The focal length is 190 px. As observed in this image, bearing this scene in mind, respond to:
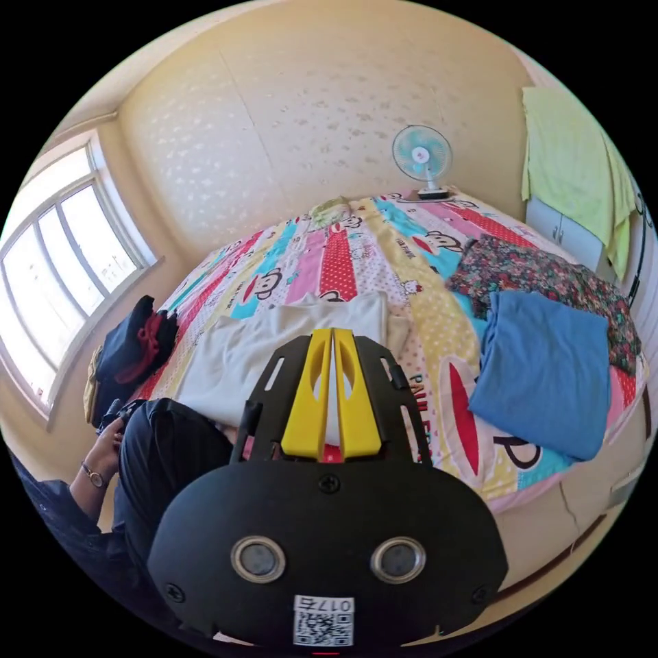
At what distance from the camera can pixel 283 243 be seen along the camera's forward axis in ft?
3.005

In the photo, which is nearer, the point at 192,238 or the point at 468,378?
the point at 468,378

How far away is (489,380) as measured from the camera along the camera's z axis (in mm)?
192

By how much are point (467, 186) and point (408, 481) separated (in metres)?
1.665

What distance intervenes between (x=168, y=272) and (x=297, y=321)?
1.820 meters

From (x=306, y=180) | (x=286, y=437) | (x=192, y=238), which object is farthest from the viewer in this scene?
(x=192, y=238)

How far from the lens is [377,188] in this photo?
1067mm

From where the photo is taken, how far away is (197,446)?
0.634 ft

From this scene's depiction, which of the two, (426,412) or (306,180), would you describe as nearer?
(426,412)

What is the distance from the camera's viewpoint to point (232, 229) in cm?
133.7

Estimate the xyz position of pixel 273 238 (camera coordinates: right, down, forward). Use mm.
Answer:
(-343, -592, 1046)

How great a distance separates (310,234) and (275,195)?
0.618 metres

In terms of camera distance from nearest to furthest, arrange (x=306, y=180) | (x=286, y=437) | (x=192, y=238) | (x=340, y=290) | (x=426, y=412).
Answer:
(x=286, y=437) < (x=426, y=412) < (x=340, y=290) < (x=306, y=180) < (x=192, y=238)

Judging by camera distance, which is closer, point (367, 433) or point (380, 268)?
point (367, 433)

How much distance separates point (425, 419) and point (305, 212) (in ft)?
4.829

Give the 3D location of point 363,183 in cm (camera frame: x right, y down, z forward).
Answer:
(22.9, -104.1, 105.0)

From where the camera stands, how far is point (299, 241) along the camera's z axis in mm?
870

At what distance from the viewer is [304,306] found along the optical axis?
0.423 metres

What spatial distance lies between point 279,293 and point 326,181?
105.3 cm

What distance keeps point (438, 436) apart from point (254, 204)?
5.441 ft

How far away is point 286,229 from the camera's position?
1110mm

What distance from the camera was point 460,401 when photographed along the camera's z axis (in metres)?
0.219

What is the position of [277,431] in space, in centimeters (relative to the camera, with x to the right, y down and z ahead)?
(-1.9, 3.4, 6.4)
